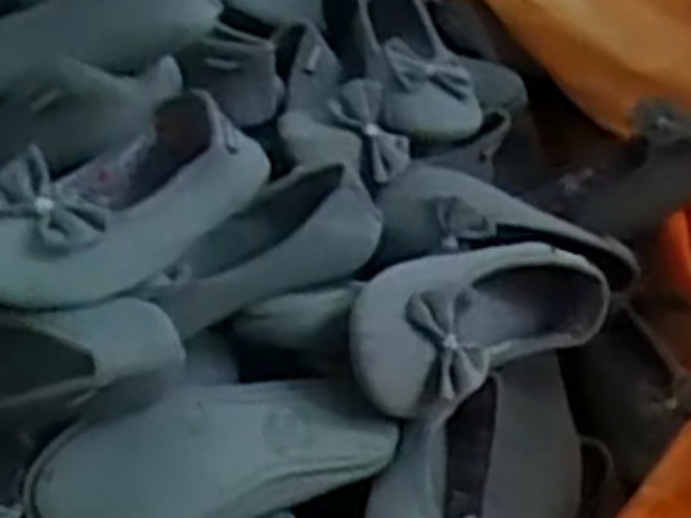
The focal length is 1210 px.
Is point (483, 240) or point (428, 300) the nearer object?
point (428, 300)

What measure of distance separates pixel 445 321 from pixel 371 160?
0.182m

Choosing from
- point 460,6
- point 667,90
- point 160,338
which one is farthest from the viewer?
point 460,6

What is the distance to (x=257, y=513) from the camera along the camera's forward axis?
0.778 metres

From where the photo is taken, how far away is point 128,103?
82.6 cm

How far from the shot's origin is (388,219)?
0.908 meters

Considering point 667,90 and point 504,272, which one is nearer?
point 504,272

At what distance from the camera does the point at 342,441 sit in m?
0.805

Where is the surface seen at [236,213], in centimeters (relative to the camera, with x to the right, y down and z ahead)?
(-7.9, -3.3, 88.4)

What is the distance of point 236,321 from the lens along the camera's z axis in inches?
32.65

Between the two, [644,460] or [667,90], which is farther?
[667,90]

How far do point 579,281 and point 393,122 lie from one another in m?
0.202

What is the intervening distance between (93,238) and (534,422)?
382 millimetres

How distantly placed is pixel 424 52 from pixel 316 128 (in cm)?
15.0

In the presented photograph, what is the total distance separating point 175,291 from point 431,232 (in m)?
0.226

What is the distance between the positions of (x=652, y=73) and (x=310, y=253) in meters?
0.446

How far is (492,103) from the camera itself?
1.056 m

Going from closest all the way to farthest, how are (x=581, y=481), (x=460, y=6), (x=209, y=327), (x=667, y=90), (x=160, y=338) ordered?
(x=160, y=338) < (x=209, y=327) < (x=581, y=481) < (x=667, y=90) < (x=460, y=6)

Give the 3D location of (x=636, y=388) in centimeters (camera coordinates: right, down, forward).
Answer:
(22.9, 10.2, 94.5)

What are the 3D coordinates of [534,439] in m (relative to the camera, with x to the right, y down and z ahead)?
(0.146, 0.140, 0.933)

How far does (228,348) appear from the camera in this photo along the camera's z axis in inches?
32.76

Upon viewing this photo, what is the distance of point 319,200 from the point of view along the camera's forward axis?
0.877m

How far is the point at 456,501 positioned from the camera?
0.859 m
